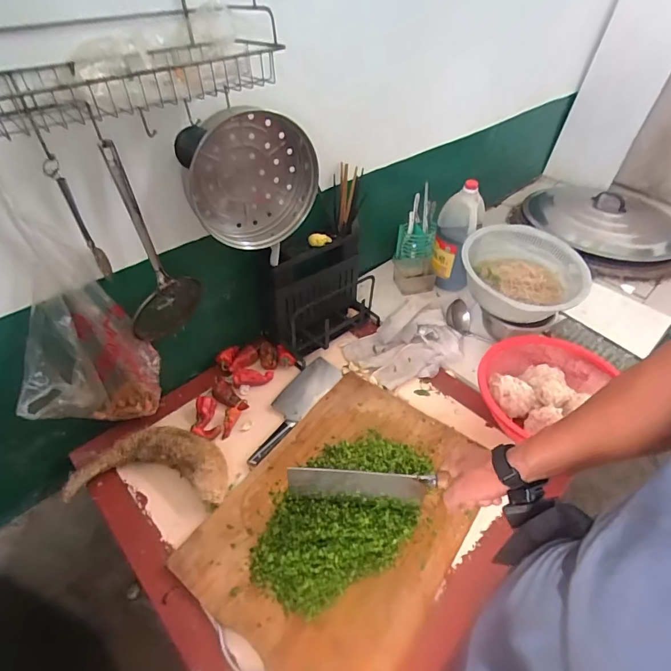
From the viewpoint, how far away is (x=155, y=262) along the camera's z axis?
28.06 inches

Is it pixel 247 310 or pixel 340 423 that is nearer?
pixel 340 423

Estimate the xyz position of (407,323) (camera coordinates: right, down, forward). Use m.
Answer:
(0.174, -0.028, 1.016)

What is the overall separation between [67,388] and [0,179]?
34.6cm

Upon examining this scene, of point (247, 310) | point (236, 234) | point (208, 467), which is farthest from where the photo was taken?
point (247, 310)

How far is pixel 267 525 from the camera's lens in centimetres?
70.4

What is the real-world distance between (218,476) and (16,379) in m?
0.382

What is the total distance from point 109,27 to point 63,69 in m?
0.081

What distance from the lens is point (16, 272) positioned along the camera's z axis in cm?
61.6

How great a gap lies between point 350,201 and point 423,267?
34.6 centimetres

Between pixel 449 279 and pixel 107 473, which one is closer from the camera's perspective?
pixel 107 473

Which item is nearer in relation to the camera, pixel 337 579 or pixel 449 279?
pixel 337 579

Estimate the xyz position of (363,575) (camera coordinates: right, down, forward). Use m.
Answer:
(0.043, 0.369, 0.641)

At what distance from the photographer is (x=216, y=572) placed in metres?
0.657

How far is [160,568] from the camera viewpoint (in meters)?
0.679

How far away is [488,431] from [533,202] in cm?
111.6

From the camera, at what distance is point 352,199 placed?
42.16 inches

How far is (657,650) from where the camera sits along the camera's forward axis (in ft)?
0.753

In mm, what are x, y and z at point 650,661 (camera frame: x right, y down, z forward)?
(175, 181, 231)

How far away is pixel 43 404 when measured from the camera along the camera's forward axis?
68.9cm

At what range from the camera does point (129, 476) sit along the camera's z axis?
2.572 feet

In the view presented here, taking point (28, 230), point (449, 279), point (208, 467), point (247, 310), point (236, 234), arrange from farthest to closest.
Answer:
point (449, 279), point (247, 310), point (236, 234), point (208, 467), point (28, 230)

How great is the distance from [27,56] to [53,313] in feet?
1.131
